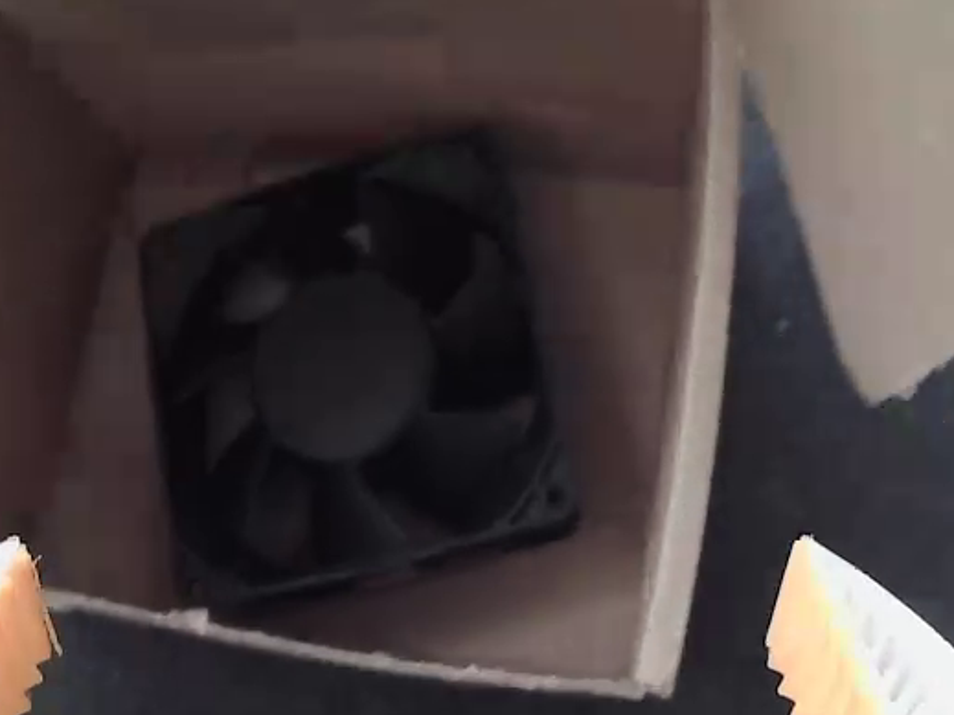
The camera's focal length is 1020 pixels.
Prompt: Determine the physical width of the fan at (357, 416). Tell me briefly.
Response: Roughly 3.8 in.

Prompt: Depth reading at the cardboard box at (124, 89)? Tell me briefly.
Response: Depth: 10.4 in.

